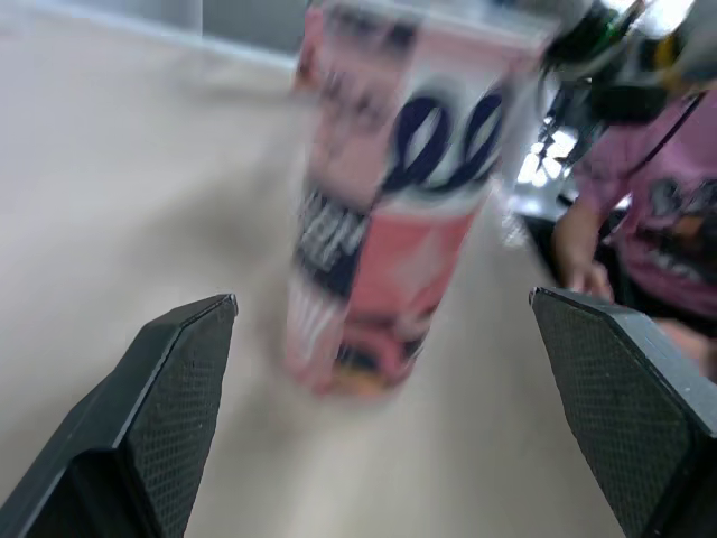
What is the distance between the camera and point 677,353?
6.5 centimetres

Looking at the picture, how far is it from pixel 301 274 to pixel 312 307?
0.042ft

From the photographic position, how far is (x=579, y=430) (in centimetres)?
8.3

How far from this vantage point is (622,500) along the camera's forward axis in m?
0.070

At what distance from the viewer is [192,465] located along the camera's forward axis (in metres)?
0.073

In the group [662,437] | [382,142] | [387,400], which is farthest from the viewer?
[387,400]

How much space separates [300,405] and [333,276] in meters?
0.061

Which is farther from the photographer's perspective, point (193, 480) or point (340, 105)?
point (340, 105)

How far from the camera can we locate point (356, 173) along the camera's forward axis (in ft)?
0.423

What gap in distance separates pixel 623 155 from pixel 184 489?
3.069 ft

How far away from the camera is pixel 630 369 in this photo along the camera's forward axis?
0.067 m

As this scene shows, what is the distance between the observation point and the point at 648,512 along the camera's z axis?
0.211 ft

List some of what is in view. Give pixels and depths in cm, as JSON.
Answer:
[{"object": "tube", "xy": [391, 203], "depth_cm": 13.1}]

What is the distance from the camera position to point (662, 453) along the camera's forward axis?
0.199ft

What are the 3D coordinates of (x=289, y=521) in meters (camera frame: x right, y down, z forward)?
(-0.022, 0.080, 0.138)

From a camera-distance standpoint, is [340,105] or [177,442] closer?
[177,442]

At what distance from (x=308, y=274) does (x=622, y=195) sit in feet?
2.902

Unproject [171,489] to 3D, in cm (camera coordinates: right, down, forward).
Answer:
(-2.8, 3.4, 6.6)
